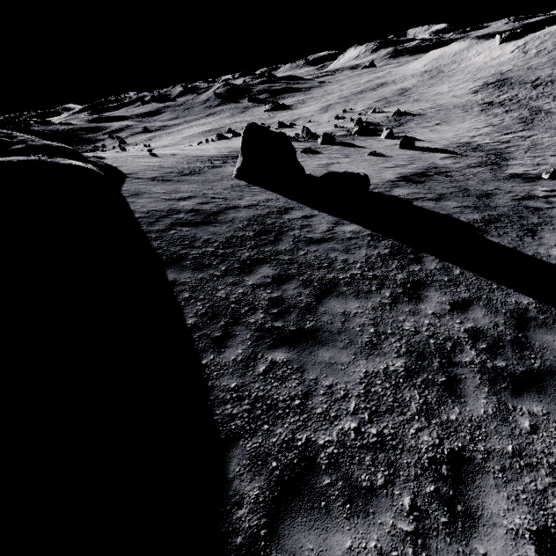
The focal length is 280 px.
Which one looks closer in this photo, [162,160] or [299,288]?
[299,288]

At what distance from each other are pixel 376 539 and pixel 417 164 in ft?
67.8

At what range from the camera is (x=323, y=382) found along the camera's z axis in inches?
191

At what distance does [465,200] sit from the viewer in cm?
1214

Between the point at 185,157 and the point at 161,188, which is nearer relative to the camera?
the point at 161,188

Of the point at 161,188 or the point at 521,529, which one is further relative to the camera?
the point at 161,188

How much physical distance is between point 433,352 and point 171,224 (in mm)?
8299

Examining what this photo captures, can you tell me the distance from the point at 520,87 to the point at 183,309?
70.2m

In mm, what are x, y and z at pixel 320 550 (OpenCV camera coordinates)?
(477, 3059, 3149)

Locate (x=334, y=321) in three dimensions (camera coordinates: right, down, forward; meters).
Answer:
(1.21, 0.93, 6.00)

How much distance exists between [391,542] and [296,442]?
1.48m

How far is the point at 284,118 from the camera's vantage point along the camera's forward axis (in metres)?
69.0

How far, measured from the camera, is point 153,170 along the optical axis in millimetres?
15808

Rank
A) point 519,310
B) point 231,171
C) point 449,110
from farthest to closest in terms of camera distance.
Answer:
point 449,110 → point 231,171 → point 519,310

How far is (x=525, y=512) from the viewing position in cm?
340

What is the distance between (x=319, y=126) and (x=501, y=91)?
107ft

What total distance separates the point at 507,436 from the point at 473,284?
3.93 meters

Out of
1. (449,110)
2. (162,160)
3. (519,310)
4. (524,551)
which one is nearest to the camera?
(524,551)

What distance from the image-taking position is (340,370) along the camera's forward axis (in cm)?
502

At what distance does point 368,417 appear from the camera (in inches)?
171

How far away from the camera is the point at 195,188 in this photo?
12826 mm

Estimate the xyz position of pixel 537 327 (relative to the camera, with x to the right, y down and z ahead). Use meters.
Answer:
(5.36, 1.03, 5.82)

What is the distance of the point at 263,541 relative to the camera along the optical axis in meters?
3.21
